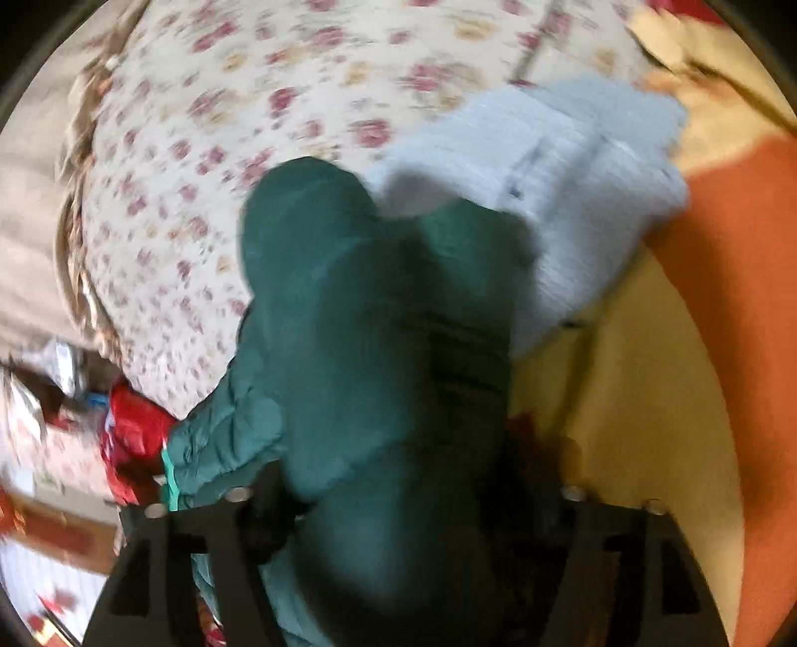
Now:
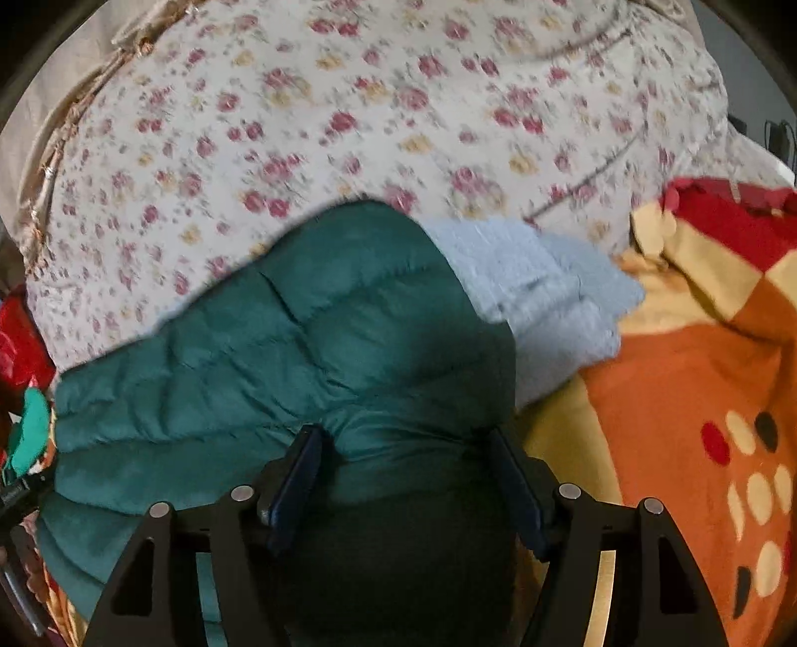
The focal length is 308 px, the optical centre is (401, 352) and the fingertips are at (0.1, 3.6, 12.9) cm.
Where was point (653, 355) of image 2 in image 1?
[733, 193]
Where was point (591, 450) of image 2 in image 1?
[680, 344]
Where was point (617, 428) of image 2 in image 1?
[711, 306]
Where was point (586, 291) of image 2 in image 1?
[609, 130]
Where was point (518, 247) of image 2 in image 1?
[511, 116]
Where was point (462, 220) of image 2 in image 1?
[443, 116]
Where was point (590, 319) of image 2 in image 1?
[626, 164]
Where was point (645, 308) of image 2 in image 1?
[699, 130]
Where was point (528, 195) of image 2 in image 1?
[499, 57]
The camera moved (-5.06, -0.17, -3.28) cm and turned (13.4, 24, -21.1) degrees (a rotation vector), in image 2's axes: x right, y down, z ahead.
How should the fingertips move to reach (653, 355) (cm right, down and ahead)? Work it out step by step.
In image 1: (733, 193)
Lens distortion: too large to triangulate
Estimated depth ≈ 17.3 cm
Right of the camera ≈ 18.9 cm
Down from the camera ≈ 0.2 cm
Offset = (right, down, depth) − fingertips = (18.9, 0.2, 17.3) − (0.1, 3.6, 12.9) = (18.8, -3.4, 4.4) cm
Would closing now pinch that exact spot? no
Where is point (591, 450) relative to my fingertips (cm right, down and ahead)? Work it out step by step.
In image 1: (680, 344)
Lens distortion: too large to triangulate
Estimated depth ≈ 14.3 cm
Right of the camera ≈ 10.7 cm
Down from the camera ≈ 5.5 cm
Offset = (right, down, depth) − fingertips = (10.7, 5.5, 14.3) − (0.1, 3.6, 12.9) = (10.6, 1.9, 1.4) cm
Would closing now pinch that exact spot? no
